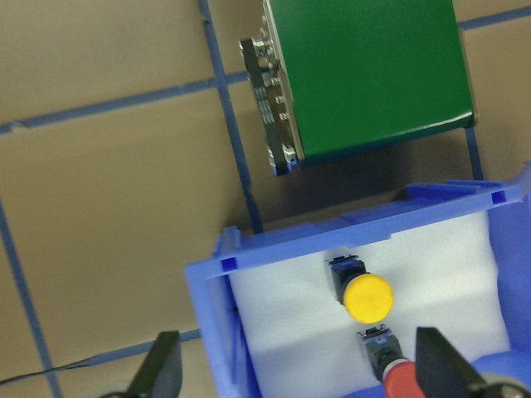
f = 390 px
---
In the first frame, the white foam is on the right.
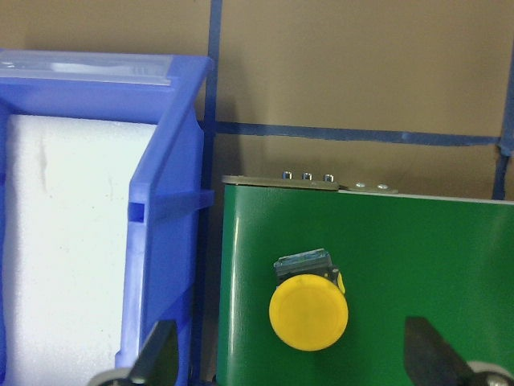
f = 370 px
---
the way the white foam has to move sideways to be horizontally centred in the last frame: right.
